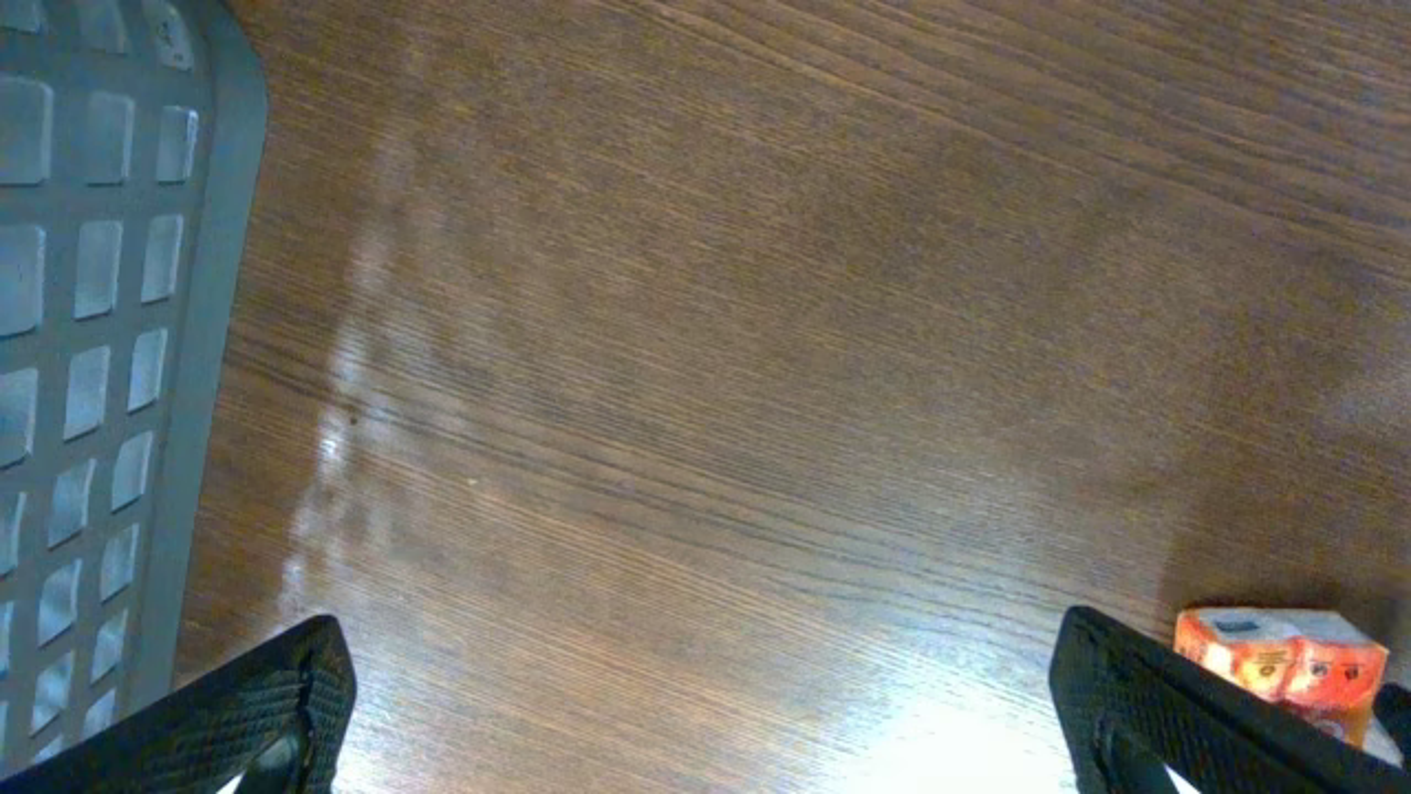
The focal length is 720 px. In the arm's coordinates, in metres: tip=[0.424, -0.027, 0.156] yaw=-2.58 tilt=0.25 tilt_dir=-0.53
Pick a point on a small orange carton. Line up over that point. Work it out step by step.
Small orange carton: at (1290, 653)
Spot straight below the gripper: (760, 387)
Gap right in the picture ≈ 0.178 m
Gap up in the picture ≈ -0.080 m
Picture right, in the arm's axes = (cos(yaw), sin(yaw)) = (cos(-2.58), sin(-2.58)) = (-0.846, -0.533)
Picture up, in the arm's axes = (-sin(yaw), cos(yaw)) = (0.533, -0.846)
Move = gap right * picture right + gap up * picture up = 0.178 * (-0.846, -0.533) + (-0.080) * (0.533, -0.846) = (-0.193, -0.027) m
Goal = tip + move = (0.424, -0.027) + (-0.193, -0.027) = (0.231, -0.054) m
Length of the move = sqrt((-0.193)^2 + (-0.027)^2) = 0.195 m
Lined up already (within 0.02 m)? 0.195 >= 0.02, so no
